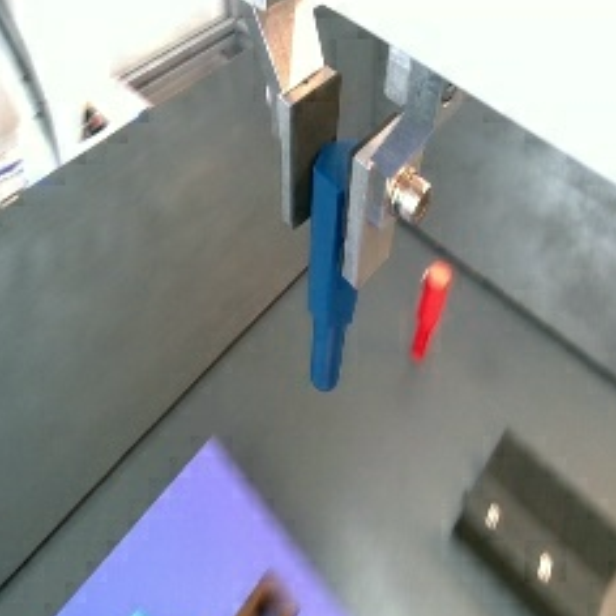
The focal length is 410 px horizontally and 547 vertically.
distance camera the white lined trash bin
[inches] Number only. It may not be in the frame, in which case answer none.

none

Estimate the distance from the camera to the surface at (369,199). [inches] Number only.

4.6

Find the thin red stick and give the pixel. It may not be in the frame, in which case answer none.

(429,309)

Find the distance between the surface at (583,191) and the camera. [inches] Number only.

18.5

